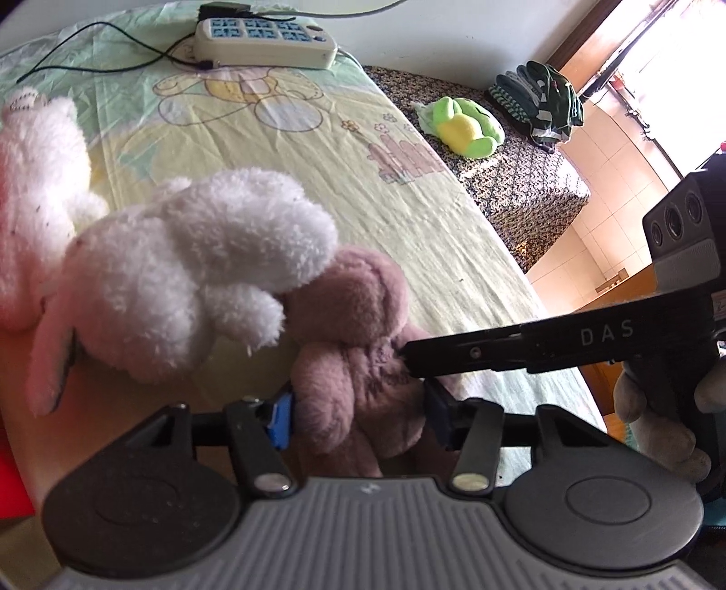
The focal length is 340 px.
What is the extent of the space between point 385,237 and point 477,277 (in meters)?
0.09

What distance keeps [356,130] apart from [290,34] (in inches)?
6.94

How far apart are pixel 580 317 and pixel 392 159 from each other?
0.25 m

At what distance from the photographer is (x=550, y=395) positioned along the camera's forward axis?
0.25 metres

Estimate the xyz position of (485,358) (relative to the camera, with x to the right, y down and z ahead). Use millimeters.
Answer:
(44, 22, 127)

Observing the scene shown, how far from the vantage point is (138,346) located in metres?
0.10

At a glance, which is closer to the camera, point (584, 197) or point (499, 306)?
point (499, 306)

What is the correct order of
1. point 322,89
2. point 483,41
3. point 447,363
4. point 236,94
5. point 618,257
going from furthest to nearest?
point 618,257 > point 483,41 > point 322,89 > point 236,94 > point 447,363

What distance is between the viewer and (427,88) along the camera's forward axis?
75.4cm

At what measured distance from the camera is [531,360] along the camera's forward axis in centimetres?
11.4

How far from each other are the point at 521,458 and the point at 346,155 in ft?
0.94

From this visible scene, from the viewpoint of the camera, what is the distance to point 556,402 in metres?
0.25

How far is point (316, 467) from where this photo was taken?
13.6 centimetres

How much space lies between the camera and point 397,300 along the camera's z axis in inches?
5.76

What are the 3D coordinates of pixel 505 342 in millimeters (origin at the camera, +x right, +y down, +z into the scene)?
(50, 15, 121)

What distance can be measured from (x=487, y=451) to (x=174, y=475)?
7.0cm

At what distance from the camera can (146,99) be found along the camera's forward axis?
0.716 feet

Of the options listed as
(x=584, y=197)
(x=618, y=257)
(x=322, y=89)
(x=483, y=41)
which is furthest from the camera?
(x=618, y=257)

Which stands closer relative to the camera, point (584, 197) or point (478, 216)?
point (478, 216)

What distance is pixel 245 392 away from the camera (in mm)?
162

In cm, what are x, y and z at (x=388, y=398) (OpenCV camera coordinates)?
(0.6, 4.1, 14.1)

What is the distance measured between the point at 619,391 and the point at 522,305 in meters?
0.15

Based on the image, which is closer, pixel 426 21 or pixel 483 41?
pixel 426 21
